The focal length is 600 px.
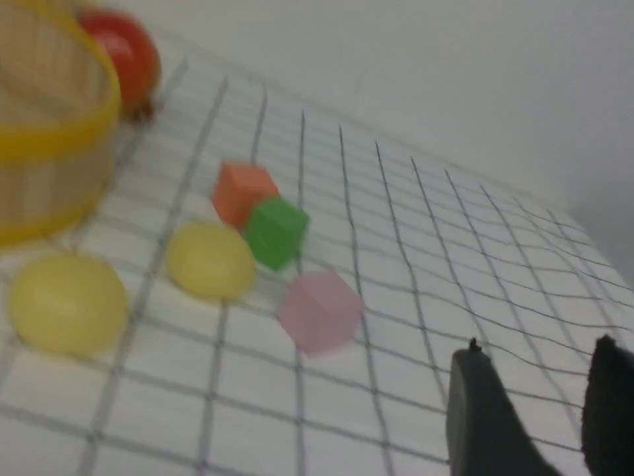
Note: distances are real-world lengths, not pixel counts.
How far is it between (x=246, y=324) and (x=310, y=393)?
63 millimetres

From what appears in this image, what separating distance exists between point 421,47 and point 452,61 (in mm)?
41

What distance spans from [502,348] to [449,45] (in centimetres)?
39.0

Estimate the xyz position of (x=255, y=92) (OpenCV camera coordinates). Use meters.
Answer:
(-0.074, -0.175, 0.721)

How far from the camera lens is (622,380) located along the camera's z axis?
0.096 metres

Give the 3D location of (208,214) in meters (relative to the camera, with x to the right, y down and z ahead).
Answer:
(-0.085, -0.018, 0.469)

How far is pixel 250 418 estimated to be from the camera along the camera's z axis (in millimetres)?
311

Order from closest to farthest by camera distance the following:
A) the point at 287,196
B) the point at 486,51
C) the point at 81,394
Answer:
the point at 81,394 < the point at 287,196 < the point at 486,51

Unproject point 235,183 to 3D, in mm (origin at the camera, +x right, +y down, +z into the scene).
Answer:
(-59, -40, 435)

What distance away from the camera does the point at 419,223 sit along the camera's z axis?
0.608 metres

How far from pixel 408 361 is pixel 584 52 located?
48.5cm

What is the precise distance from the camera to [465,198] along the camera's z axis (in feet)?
2.363

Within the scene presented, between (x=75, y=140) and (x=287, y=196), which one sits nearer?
(x=75, y=140)

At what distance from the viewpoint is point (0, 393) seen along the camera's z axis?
0.275m

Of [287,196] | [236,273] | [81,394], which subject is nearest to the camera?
[81,394]

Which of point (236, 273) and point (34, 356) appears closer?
point (34, 356)

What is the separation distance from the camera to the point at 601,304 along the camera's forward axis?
589mm

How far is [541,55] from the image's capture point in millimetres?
703

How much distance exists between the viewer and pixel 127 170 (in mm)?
485

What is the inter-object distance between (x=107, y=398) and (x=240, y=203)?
0.183 meters

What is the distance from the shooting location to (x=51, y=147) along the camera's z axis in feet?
1.020

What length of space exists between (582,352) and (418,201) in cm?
23.7

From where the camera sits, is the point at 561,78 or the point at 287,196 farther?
the point at 561,78
